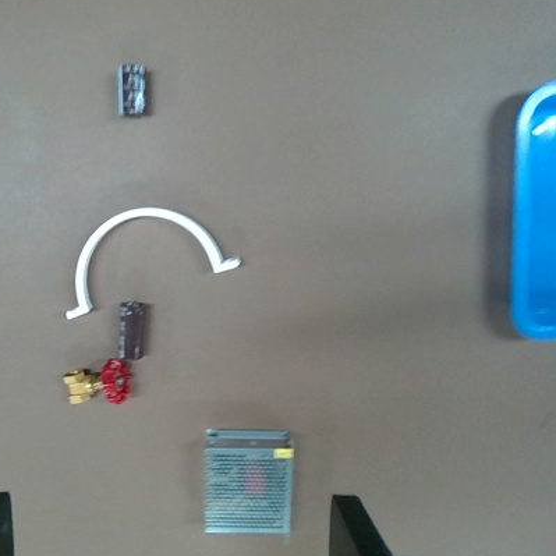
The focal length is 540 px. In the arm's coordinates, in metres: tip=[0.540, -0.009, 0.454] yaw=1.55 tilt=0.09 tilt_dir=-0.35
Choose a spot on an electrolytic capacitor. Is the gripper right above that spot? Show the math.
Electrolytic capacitor: at (133, 329)
Spot straight below the gripper: (208, 304)
Gap right in the image ≈ -0.084 m
Gap up in the image ≈ -0.024 m
Image right, in the arm's axes = (cos(yaw), sin(yaw)) = (cos(1.55), sin(1.55)) = (0.021, 1.000)
Image up, in the arm's axes = (-sin(yaw), cos(yaw)) = (-1.000, 0.021)
Move = gap right × image right + gap up × image up = -0.084 × (0.021, 1.000) + (-0.024) × (-1.000, 0.021) = (0.022, -0.085) m
Goal = tip + move = (0.540, -0.009) + (0.022, -0.085) = (0.562, -0.094) m
Length of the move = √(0.022² + (-0.085)²) = 0.088 m
Lined up (within 0.02 m)? 0.088 ≥ 0.02, so no
